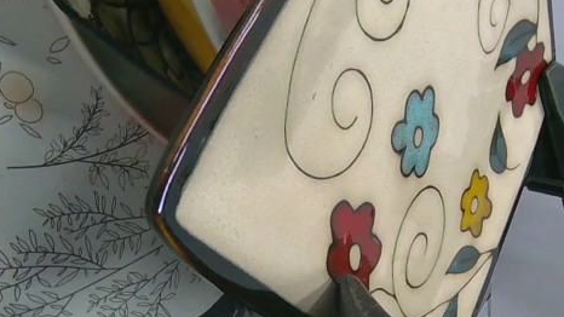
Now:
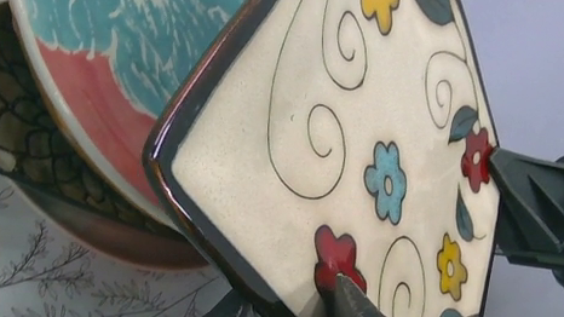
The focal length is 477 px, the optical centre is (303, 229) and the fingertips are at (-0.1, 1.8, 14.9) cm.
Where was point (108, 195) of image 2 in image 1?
[187, 71]
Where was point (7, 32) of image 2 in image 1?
out of view
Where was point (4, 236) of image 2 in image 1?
[54, 101]
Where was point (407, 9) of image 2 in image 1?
out of view
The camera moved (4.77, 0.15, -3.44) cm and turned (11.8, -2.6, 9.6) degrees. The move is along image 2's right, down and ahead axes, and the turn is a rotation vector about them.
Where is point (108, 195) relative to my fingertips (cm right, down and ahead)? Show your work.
Same point in image 1: (187, 71)
Lens distortion: small
Without the rotation = (187, 71) rotated by (-11.8, 2.6, -9.6) degrees = (198, 193)
Shift in x = 198 - 108 = 90 px
Pixels from centre = 198 - 303 = -105 px
Depth = (focal length * move right - pixels from centre * move ahead) / shift = (477 * 4.77 - (-105) * (-3.44)) / 90 = (2275.29 - 361.2) / 90 = 1914.09 / 90 = 21.3 cm
Right of the camera = (x - centre x) * depth / focal length = (108 - 303) * 21.3 / 477 = -8.7 cm
Down from the camera = (y - centre y) * depth / focal length = (195 - 229) * 21.3 / 477 = -1.5 cm
From the fingertips = (right, down, depth) - fingertips = (-8.7, -1.5, 21.3) - (-0.1, 1.8, 14.9) = (-8.6, -3.3, 6.4) cm
If I closed now, would that point be between the fingertips? no
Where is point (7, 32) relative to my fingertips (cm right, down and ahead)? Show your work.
Same point in image 1: out of view, so can't triangulate
Estimated depth: about 18.5 cm
Right of the camera: about -11.7 cm
Down from the camera: about -7.8 cm
From the fingertips = (right, down, depth) - fingertips = (-11.7, -7.8, 18.5) - (-0.1, 1.8, 14.9) = (-11.6, -9.6, 3.6) cm
If I closed now, would that point be between the fingertips? no
